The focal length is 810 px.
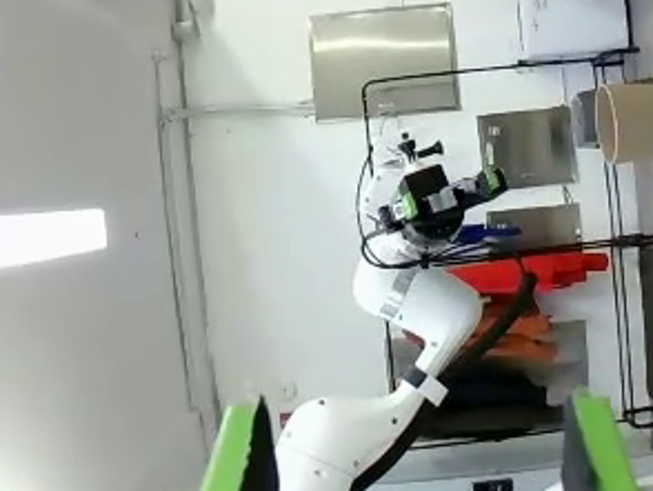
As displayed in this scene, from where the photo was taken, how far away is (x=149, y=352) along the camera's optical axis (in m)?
3.684

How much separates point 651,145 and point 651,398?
12.836ft

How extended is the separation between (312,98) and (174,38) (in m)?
0.864

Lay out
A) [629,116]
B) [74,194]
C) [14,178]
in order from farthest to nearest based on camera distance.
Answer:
[74,194], [14,178], [629,116]

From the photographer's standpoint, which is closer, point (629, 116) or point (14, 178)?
point (629, 116)

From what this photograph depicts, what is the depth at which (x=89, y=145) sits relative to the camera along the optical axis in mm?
3318

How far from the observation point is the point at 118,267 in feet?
11.392

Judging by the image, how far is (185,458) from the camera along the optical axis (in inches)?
153.38

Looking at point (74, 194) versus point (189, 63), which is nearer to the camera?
point (74, 194)

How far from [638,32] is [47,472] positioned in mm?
3587

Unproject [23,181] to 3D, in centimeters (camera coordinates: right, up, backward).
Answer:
(-110.2, 22.3, -278.4)

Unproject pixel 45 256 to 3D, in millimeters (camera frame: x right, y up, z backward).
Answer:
(-1046, -47, -2882)

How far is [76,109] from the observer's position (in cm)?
325.4

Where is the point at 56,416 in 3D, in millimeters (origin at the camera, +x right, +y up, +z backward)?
(-985, -620, -2784)

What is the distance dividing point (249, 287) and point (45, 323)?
178.6 centimetres

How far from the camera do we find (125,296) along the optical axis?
11.476ft

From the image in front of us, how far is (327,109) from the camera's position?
4462 millimetres

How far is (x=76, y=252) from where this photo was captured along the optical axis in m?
3.124

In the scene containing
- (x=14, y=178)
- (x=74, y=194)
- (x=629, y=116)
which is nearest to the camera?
(x=629, y=116)

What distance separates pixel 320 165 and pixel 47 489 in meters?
2.423

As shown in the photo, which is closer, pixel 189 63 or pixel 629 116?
pixel 629 116

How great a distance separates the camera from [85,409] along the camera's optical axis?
3.011 m

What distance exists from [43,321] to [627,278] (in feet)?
10.225
